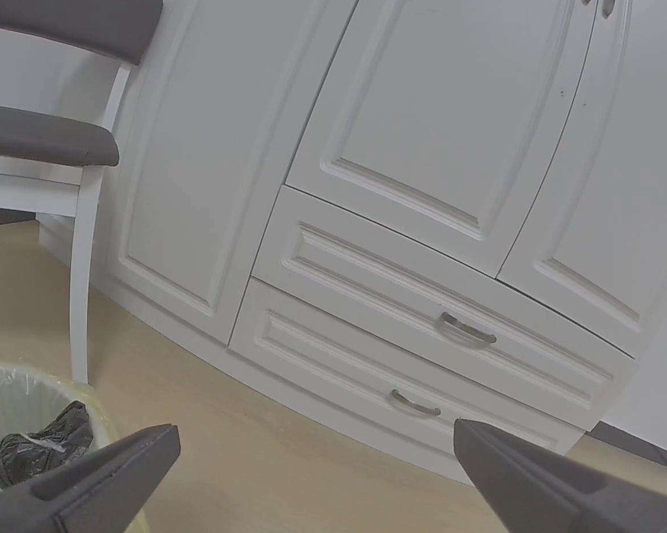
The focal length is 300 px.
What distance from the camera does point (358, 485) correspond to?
494 millimetres

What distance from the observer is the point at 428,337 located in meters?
0.508

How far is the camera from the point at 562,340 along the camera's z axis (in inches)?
18.08

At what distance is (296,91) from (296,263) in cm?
30.4

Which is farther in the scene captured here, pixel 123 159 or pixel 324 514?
pixel 123 159

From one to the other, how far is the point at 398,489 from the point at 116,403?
1.901ft

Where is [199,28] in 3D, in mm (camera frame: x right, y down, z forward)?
(-261, -486, 471)

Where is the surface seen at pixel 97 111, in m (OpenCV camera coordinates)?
(-0.565, -0.387, 0.546)

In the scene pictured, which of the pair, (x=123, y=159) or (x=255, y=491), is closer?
(x=255, y=491)

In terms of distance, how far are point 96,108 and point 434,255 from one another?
2.722ft

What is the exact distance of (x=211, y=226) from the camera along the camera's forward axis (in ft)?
1.814

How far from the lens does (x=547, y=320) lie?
1.503 feet

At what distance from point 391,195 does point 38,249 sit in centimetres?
105.8

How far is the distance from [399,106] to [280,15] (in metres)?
0.283

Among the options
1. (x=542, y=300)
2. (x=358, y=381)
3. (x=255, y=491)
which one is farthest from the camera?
(x=358, y=381)

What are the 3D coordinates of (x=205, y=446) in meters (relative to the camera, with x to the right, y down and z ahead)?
(-0.223, 0.318, 0.443)

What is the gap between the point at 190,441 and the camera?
43.9 cm

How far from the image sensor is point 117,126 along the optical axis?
543 mm

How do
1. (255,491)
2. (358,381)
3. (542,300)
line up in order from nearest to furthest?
(255,491) < (542,300) < (358,381)

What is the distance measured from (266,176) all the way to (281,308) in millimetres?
247

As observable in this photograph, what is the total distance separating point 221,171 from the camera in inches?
20.72

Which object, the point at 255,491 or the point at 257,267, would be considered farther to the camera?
the point at 257,267

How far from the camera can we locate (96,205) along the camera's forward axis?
293 millimetres
